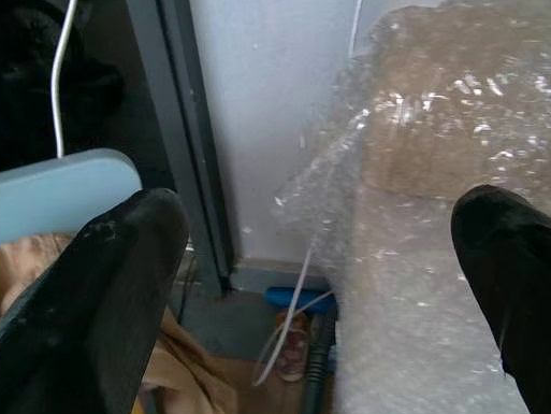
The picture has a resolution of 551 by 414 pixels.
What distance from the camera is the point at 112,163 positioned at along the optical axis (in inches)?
17.47

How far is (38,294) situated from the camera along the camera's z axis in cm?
6.4

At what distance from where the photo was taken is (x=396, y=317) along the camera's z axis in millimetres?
214

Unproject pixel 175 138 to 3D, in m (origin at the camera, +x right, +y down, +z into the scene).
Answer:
(-0.183, -0.128, 0.808)

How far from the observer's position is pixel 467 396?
0.210 m

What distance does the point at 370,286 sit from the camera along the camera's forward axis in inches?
8.58

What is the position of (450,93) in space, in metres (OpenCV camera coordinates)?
(0.062, -0.040, 0.148)

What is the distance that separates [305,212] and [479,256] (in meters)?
0.121

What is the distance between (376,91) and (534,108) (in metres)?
0.055

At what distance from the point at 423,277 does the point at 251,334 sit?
0.824 metres

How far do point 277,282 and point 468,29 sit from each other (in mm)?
876

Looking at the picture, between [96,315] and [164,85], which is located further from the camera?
[164,85]

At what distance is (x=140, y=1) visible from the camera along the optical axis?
25.66 inches

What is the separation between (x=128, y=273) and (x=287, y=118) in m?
0.748

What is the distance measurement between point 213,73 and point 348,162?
25.41 inches

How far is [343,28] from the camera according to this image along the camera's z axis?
674mm

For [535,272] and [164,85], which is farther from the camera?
[164,85]

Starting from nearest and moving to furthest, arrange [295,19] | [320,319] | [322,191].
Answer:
[322,191] < [295,19] < [320,319]

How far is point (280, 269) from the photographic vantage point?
38.51 inches

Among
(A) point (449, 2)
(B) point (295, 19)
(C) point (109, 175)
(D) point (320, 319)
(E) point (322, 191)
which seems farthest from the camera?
(D) point (320, 319)

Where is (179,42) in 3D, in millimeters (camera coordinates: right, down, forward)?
(-154, -266, 696)

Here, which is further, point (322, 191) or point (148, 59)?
point (148, 59)

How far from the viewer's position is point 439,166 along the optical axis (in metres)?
0.157
